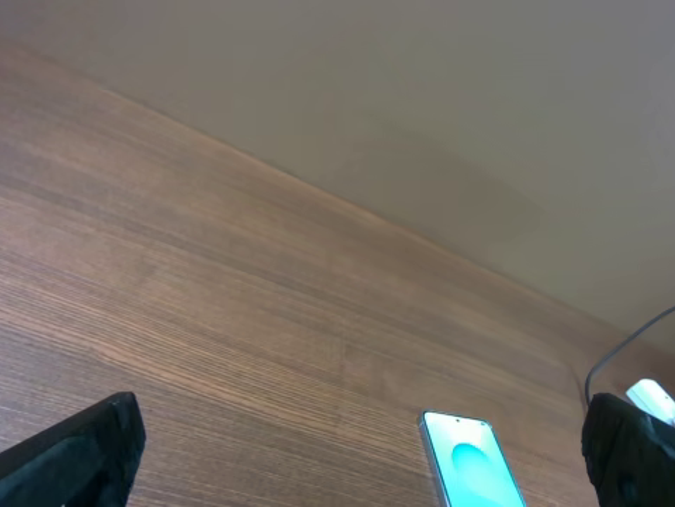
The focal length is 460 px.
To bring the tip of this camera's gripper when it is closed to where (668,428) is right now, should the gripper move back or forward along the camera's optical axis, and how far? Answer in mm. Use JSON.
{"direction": "back", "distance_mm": 23}

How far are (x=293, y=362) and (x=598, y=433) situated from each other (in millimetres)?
275

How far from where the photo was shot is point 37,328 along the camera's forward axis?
0.277 metres

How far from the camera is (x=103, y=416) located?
84 mm

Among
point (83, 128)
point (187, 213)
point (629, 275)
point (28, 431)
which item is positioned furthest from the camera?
point (629, 275)

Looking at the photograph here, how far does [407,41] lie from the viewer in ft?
1.716

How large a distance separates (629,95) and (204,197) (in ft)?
1.702

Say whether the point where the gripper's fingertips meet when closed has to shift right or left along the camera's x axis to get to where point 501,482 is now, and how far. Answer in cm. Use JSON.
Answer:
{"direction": "right", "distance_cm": 11.5}

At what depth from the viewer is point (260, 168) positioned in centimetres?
59.2

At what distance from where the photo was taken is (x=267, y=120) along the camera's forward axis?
581 millimetres

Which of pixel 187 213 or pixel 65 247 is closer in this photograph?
pixel 65 247

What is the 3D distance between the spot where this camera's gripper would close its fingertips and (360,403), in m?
0.257

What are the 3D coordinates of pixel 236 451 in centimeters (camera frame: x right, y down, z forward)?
(-5.8, 11.5, 26.9)

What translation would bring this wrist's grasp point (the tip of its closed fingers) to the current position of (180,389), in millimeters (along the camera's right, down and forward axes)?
(-101, 49, 191)

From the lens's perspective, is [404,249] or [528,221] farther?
[528,221]

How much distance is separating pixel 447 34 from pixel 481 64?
0.176 feet

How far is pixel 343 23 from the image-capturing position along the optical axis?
1.699 feet

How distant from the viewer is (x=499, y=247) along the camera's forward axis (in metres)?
0.658

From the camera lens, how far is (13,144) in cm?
40.5

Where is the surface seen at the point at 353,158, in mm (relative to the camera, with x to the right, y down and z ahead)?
(22, -124, 600)

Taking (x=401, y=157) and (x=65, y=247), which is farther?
(x=401, y=157)

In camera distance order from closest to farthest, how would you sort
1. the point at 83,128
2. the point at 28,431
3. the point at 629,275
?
the point at 28,431 → the point at 83,128 → the point at 629,275

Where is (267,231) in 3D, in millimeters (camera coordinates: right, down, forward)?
(-71, -22, 477)

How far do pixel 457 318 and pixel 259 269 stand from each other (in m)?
0.231

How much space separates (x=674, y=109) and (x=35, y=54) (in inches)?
30.68

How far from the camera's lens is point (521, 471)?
1.165 ft

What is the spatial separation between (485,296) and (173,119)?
0.459 meters
